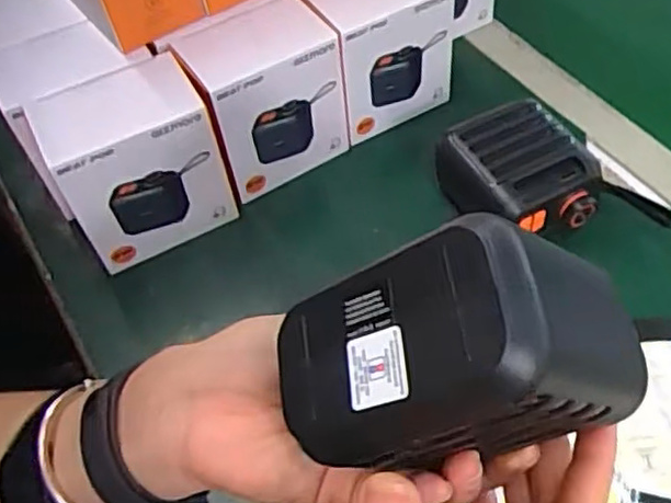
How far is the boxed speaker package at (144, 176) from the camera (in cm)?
48.3
